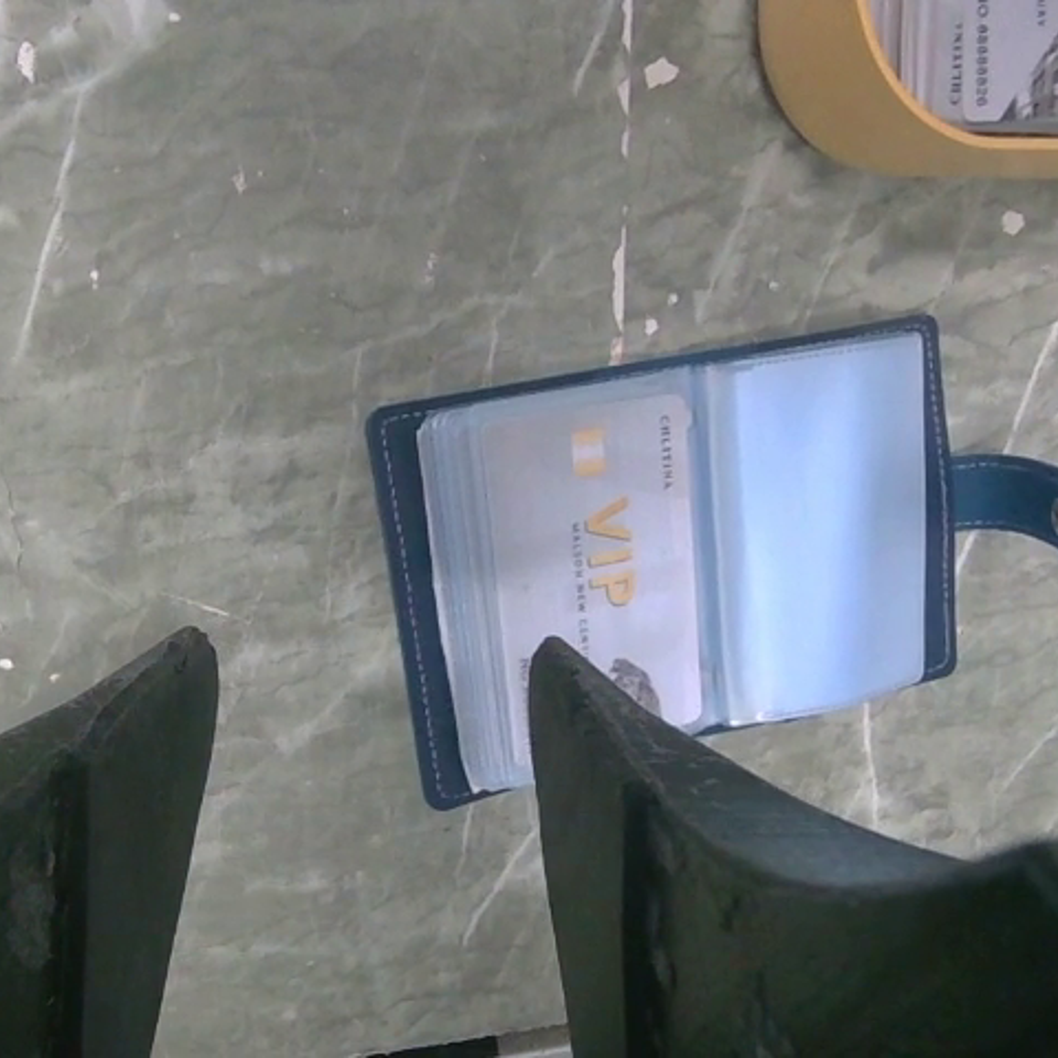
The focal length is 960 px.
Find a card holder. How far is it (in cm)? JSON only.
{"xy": [836, 497], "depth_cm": 24.4}
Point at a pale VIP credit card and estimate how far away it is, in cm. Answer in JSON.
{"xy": [585, 463], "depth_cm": 22.6}
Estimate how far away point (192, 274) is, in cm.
21.2
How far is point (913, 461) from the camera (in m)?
0.25
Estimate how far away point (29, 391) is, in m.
0.21
